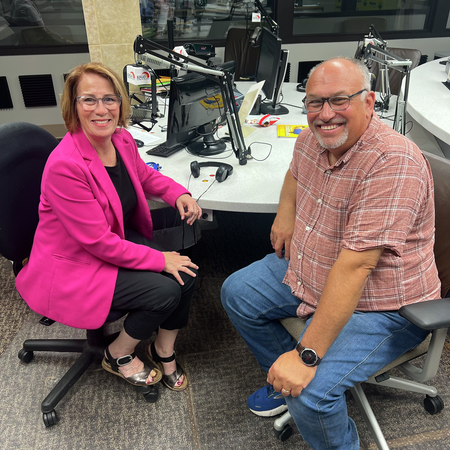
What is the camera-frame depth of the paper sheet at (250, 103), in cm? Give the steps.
Edges: (264, 80), (241, 125)
Real size across the line of sight ≈ 27.1 cm
Apparent size = √((264 - 241)² + (125 - 80)²) = 51 px
Focal length ≈ 400 px
Depth = focal length · real size / apparent size = 400 · 27.1 / 51 = 212.5 cm
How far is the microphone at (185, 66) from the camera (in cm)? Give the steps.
Edges: (139, 55), (222, 75)
Real size across the line of sight ≈ 35.7 cm
Apparent size = √((222 - 139)² + (75 - 55)²) = 85 px
Depth = focal length · real size / apparent size = 400 · 35.7 / 85 = 168.0 cm
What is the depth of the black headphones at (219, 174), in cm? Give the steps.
Edges: (190, 168), (232, 173)
Real size across the line of sight ≈ 18.7 cm
Apparent size = √((232 - 190)² + (173 - 168)²) = 42 px
Depth = focal length · real size / apparent size = 400 · 18.7 / 42 = 178.1 cm
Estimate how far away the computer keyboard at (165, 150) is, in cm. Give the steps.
Edges: (146, 152), (184, 146)
Real size across the line of sight ≈ 19.1 cm
Apparent size = √((184 - 146)² + (152 - 146)²) = 38 px
Depth = focal length · real size / apparent size = 400 · 19.1 / 38 = 201.1 cm
